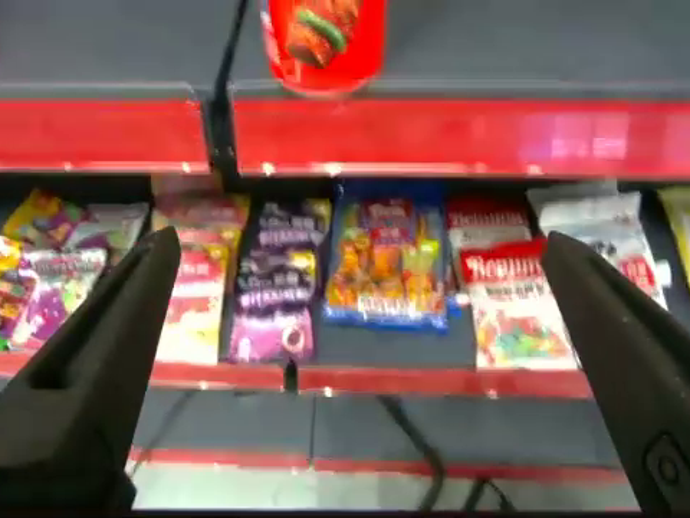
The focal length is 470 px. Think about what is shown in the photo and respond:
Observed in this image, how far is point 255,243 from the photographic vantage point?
0.684 meters

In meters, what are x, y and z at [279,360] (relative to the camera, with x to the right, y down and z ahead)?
(-0.084, 0.130, 0.596)

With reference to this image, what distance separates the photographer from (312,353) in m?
0.603

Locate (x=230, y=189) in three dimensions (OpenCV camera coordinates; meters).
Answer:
(-0.181, -0.107, 0.738)

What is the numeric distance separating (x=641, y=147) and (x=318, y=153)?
17.3 cm

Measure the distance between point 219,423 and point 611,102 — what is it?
2.882ft

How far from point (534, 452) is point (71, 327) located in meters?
0.997

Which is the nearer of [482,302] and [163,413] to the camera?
[482,302]

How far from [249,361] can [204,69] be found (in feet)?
1.341

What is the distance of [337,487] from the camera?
3.064 feet

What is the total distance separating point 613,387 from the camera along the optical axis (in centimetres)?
9.9

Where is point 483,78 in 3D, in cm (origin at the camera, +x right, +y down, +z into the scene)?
(7.3, -9.6, 25.8)

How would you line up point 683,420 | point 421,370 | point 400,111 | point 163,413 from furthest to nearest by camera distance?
1. point 163,413
2. point 421,370
3. point 400,111
4. point 683,420

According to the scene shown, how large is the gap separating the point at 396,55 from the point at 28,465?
0.864 feet

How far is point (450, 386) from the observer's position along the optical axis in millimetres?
613

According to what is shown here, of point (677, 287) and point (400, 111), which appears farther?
point (677, 287)

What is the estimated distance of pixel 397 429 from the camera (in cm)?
92.8

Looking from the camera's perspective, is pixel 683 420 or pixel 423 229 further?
pixel 423 229

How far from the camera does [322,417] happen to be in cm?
93.6

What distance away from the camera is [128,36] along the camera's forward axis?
0.963 feet

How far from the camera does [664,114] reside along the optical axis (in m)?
0.249

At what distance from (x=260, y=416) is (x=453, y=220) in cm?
54.5

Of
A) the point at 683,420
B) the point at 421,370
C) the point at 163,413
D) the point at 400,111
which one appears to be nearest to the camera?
the point at 683,420
